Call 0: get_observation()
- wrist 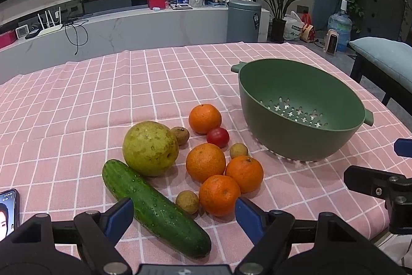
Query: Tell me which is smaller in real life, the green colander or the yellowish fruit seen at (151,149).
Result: yellowish fruit
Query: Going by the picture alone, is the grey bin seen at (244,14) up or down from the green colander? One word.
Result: up
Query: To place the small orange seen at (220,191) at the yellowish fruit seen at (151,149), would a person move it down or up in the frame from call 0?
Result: up
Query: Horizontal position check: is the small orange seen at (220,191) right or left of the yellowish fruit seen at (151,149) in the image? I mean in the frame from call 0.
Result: right
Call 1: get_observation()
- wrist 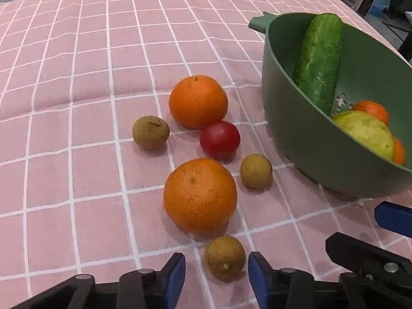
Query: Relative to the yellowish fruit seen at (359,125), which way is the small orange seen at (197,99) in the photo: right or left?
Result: left
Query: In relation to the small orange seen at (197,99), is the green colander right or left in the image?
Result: right
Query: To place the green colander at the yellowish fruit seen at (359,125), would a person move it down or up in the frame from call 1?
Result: down
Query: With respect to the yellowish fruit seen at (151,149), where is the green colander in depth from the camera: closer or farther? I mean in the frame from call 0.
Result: farther
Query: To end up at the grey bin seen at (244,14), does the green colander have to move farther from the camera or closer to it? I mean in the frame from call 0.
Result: farther
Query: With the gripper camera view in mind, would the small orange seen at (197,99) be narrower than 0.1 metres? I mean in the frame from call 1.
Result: Yes.
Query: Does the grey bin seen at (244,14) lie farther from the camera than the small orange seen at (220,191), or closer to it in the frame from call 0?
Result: farther
